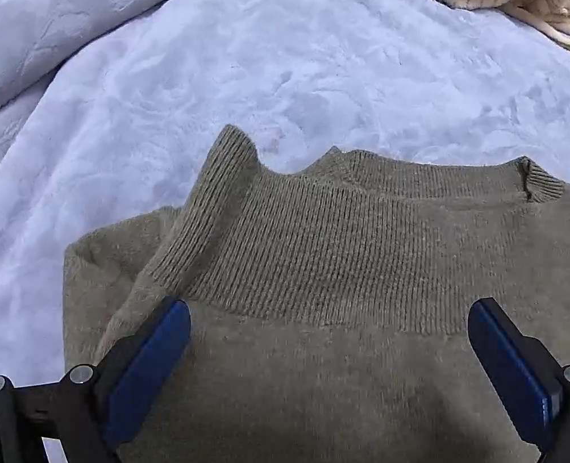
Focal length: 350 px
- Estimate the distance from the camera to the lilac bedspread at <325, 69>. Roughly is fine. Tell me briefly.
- It's about 245mm away.
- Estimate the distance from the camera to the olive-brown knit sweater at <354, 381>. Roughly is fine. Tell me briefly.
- It's about 135mm away.
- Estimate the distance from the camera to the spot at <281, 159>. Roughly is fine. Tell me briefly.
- It's about 209mm away.
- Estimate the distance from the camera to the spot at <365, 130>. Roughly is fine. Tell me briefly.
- It's about 223mm away.
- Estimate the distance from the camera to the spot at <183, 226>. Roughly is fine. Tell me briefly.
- It's about 156mm away.
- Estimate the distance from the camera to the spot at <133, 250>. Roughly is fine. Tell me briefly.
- It's about 166mm away.
